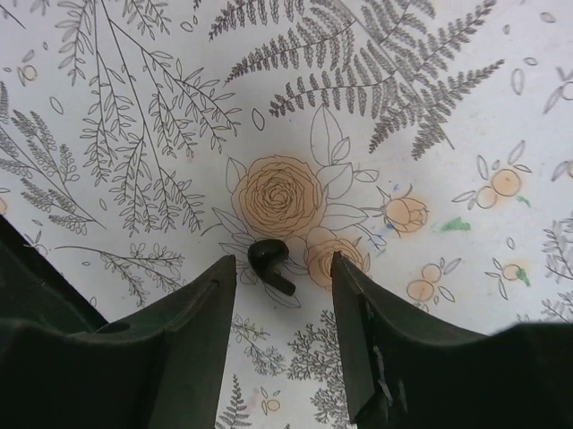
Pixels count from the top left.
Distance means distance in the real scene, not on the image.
Point (424, 279) from point (310, 93), distance? No need to be exact. Say it as you would aloud. Answer: Four inches.
quick check: point (424, 279) or point (540, 85) closer to cam? Answer: Point (540, 85).
Would you say point (393, 371) or point (310, 93) is farther from the camera? Answer: Point (310, 93).
